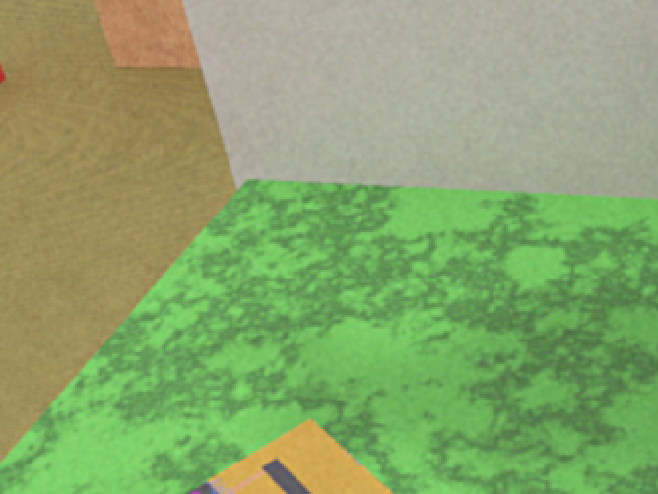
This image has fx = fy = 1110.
Do you think the spot at [32, 250] or the spot at [93, 400] is closer to the camera?
The spot at [93, 400], I think.
Between the spot at [201, 475] and the spot at [320, 272], which is further from where the shot was taken?
The spot at [320, 272] lies farther out.
Quick check: how far is the spot at [588, 69] from the spot at [201, 475]? Answer in centimeters.
Best guess: 34.6 centimeters.
